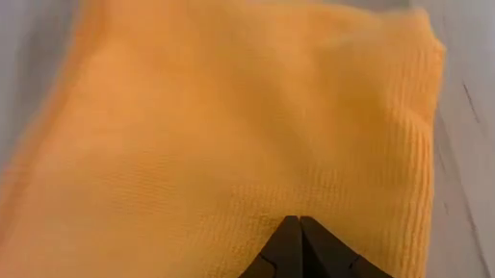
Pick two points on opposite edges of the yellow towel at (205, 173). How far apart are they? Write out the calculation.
Actual span ≈ 16.1 cm
Edge pixels: (5, 173), (431, 173)
Span in pixels = 431 - 5 = 426 px
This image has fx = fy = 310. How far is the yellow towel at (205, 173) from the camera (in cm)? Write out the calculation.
Depth = focal length · actual span / span in pixels = 310 · 16.1 / 426 = 11.7 cm
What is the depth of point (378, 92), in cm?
11.8
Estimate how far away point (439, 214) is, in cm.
11.8
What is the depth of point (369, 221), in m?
0.11
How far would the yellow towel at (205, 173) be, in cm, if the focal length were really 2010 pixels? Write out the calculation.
Depth = focal length · actual span / span in pixels = 2010 · 16.1 / 426 = 76.0 cm
